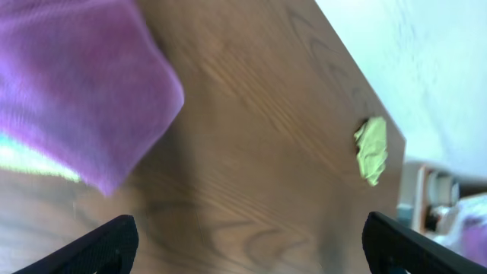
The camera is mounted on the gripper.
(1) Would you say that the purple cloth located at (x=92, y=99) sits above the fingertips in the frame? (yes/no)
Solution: Yes
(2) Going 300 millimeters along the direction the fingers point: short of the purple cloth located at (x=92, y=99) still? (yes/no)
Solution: No
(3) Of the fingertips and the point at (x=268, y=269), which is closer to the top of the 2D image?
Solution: The fingertips
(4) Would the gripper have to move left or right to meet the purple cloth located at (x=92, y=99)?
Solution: left
